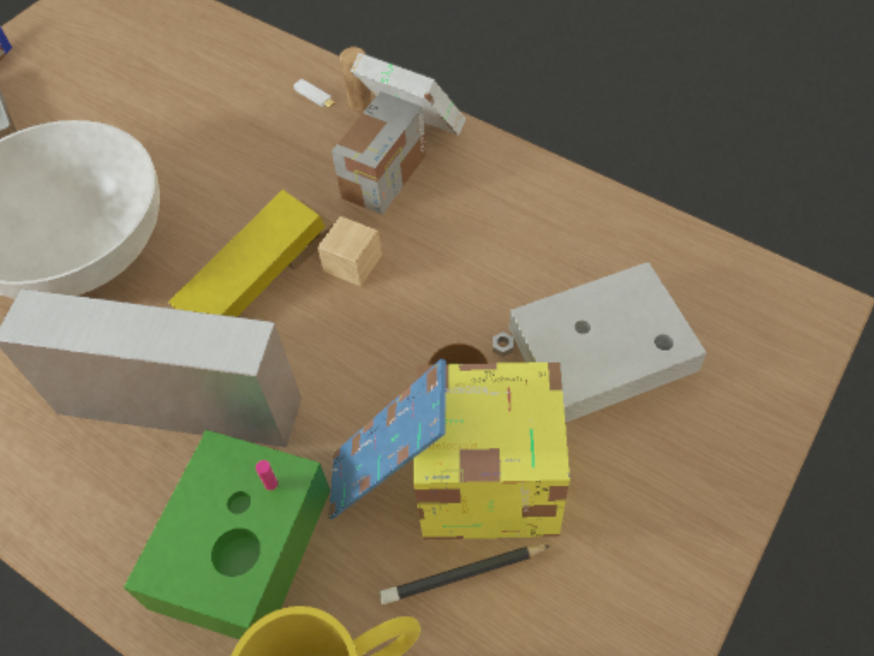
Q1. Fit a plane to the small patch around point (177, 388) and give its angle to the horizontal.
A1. ~90 deg

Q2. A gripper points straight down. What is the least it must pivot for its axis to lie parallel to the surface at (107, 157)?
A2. ~27 deg

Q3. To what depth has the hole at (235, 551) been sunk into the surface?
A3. ~1.8 centimetres

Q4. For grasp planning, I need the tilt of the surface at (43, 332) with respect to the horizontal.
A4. ~0 deg

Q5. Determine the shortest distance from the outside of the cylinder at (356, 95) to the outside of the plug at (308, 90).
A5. ~1.3 centimetres

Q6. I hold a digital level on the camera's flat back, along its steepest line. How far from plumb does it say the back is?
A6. ~58 deg

